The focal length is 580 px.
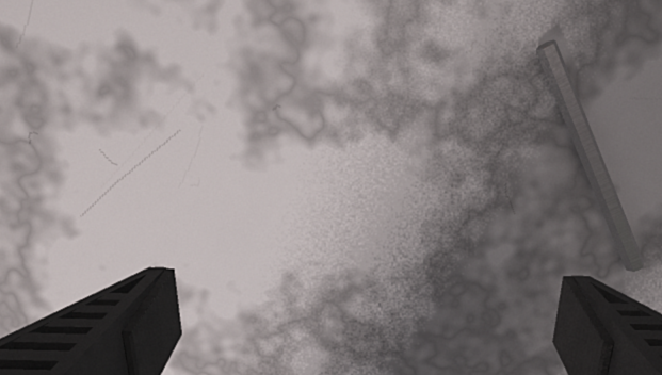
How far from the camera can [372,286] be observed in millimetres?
189

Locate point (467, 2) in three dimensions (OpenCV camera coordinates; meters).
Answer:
(0.038, -0.051, 0.161)

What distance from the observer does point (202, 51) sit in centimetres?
16.9

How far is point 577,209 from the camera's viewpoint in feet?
0.584

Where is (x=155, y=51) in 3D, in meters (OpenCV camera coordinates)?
(-0.050, -0.038, 0.169)

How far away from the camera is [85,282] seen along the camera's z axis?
0.193 metres

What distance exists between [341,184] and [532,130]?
0.195 feet

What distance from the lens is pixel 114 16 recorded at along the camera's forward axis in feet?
0.547

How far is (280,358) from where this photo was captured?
0.653 feet

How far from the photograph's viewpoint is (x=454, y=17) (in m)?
0.163

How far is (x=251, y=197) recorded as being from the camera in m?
0.181

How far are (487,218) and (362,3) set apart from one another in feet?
0.246

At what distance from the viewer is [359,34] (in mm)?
165

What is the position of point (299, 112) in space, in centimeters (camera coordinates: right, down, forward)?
(-0.9, -2.2, 17.3)

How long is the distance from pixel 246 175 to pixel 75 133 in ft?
0.169
